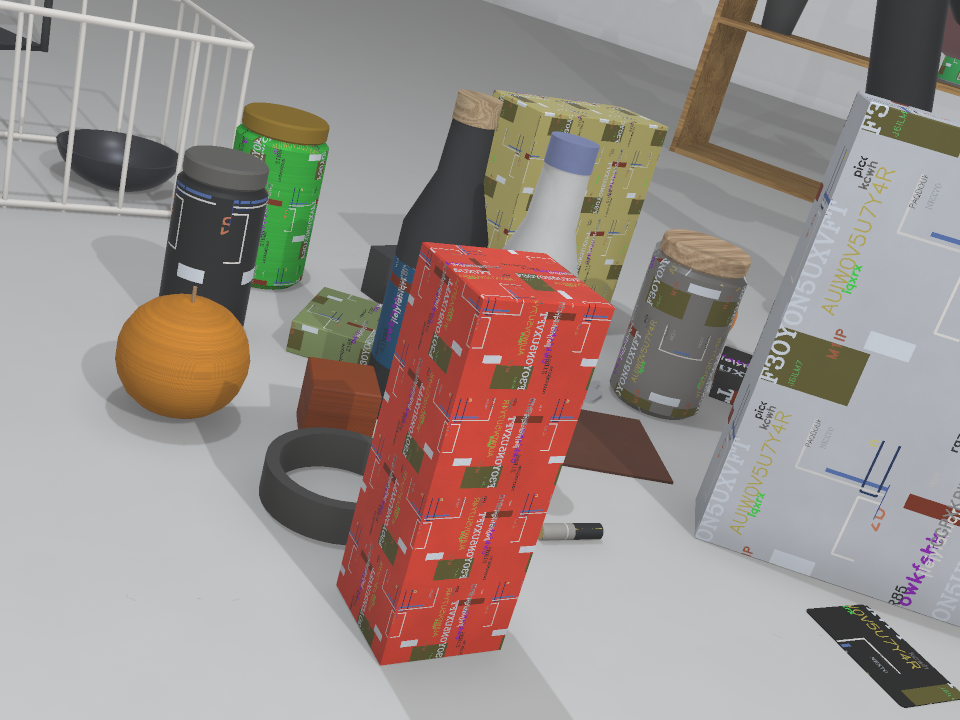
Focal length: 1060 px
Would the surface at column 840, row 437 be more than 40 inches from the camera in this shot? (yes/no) No
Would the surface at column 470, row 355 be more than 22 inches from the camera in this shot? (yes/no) No
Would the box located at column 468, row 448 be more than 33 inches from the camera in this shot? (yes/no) No
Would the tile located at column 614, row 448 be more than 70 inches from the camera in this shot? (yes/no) No
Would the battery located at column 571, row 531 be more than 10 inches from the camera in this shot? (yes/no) Yes
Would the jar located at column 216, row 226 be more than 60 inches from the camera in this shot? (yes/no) No
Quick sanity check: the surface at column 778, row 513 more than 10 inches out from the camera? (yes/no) Yes
